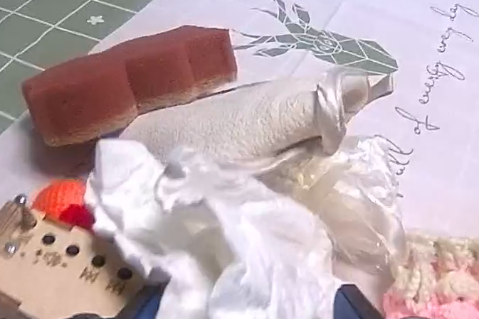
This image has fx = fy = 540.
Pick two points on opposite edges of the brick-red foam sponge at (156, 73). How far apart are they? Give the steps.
Actual span ≈ 11.9 cm
Opposite edges: (31, 115), (232, 49)
Span in the image = sqrt((232 - 31)^2 + (115 - 49)^2) = 212 px
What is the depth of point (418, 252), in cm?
23.3
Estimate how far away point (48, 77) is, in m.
0.285
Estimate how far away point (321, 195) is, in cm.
23.7
